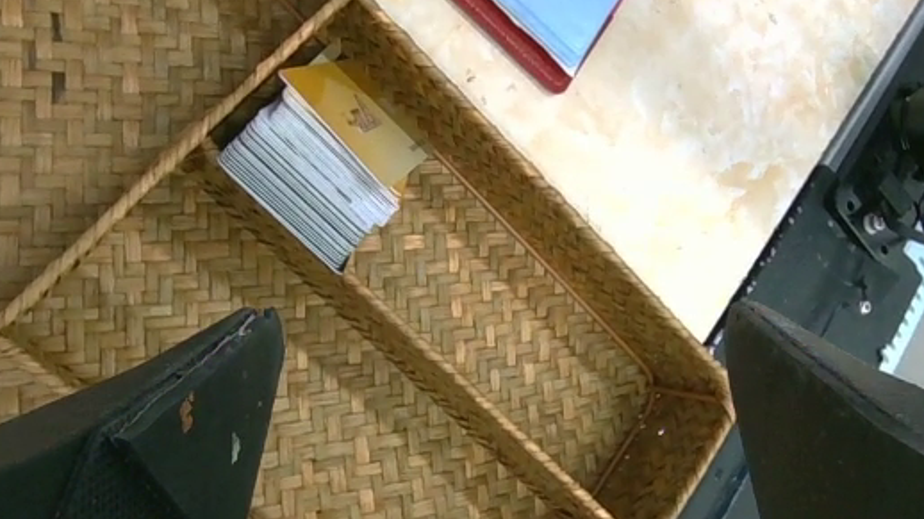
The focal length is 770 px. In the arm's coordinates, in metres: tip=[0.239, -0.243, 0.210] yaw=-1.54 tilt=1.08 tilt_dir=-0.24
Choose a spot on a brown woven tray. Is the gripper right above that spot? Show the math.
Brown woven tray: at (0, 66)
Going straight down, the gripper lands at: (290, 330)
Gap right in the image ~ -0.111 m
Gap up in the image ~ 0.094 m
Image right, in the arm's axes = (cos(yaw), sin(yaw)) = (cos(-1.54), sin(-1.54)) = (0.031, -1.000)
Image up, in the arm's axes = (-sin(yaw), cos(yaw)) = (1.000, 0.031)
Move = gap right * image right + gap up * image up = -0.111 * (0.031, -1.000) + 0.094 * (1.000, 0.031) = (0.091, 0.114) m
Target = tip + move = (0.239, -0.243) + (0.091, 0.114) = (0.330, -0.129) m
Length of the move = sqrt(0.091**2 + 0.114**2) = 0.146 m
Lined up (within 0.02 m)? 0.146 >= 0.02, so no
